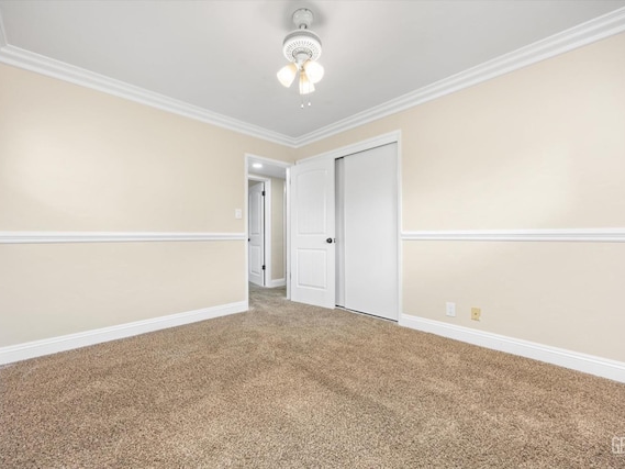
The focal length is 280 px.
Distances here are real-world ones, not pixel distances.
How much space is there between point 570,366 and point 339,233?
240cm

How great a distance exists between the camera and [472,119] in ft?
8.18

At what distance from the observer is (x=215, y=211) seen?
10.6 ft

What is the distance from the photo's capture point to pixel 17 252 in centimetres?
203

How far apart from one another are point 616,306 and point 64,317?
4.06 meters

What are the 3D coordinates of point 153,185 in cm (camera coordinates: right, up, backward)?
(-161, 50, -274)

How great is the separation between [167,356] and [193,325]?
0.76m

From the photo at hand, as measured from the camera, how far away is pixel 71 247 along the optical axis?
227 cm

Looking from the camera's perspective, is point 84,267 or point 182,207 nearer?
point 84,267

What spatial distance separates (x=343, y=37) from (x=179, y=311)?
9.53ft

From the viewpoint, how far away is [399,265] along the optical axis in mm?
2951

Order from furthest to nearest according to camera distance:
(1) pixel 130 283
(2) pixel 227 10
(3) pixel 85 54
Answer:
(1) pixel 130 283, (3) pixel 85 54, (2) pixel 227 10

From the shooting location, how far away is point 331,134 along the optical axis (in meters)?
3.67

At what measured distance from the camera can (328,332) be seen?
2698 mm

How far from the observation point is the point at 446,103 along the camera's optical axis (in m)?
2.65

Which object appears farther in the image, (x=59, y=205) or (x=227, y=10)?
(x=59, y=205)

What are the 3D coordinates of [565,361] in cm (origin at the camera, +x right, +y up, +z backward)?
(179, -90, -203)

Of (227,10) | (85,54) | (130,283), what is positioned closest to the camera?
(227,10)

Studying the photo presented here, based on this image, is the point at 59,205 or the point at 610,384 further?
the point at 59,205

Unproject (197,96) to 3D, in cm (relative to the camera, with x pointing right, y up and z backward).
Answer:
(-118, 140, -277)

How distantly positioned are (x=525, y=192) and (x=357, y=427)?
82.7 inches

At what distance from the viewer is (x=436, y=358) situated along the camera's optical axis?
84.0 inches

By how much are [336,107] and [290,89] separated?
0.61m
